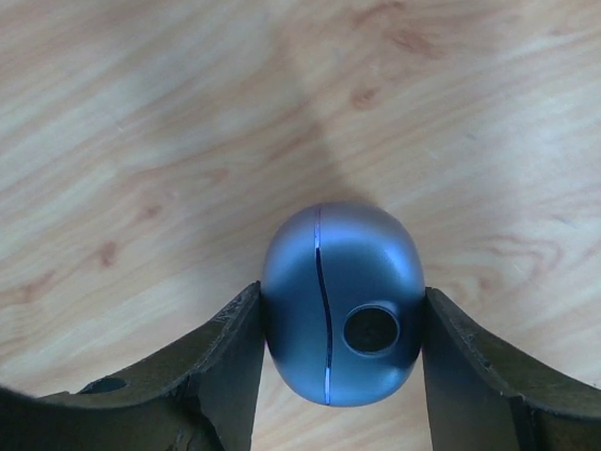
Operator: Distance of the point at <41, 51> from the lens?
(A) 9.0 centimeters
(B) 13.9 centimeters
(C) 21.5 centimeters
(D) 5.8 centimeters
Robot: B
Operator: From the camera, how far is the point at <48, 76>?
(A) 14.1 centimeters
(B) 24.4 centimeters
(C) 8.2 centimeters
Robot: A
Operator: Could you estimate how far the point at <333, 265> is from the camera?
(A) 6.4 centimeters
(B) 24.3 centimeters
(C) 12.4 centimeters
(D) 3.3 centimeters
Robot: C
Operator: What's the depth of the point at <242, 5> in this frame?
(A) 21.8 centimeters
(B) 13.1 centimeters
Robot: B
Operator: What's the camera depth reading for the point at <175, 135>?
(A) 14.4 centimeters
(B) 1.5 centimeters
(C) 3.2 centimeters
(D) 6.8 centimeters
Robot: A
Operator: Give me the depth of the point at <179, 404>.
(A) 7.0 centimeters
(B) 3.5 centimeters
Robot: A
Operator: How much distance separates the camera from the point at <257, 415>?
(A) 17.8 centimeters
(B) 11.5 centimeters
Robot: A
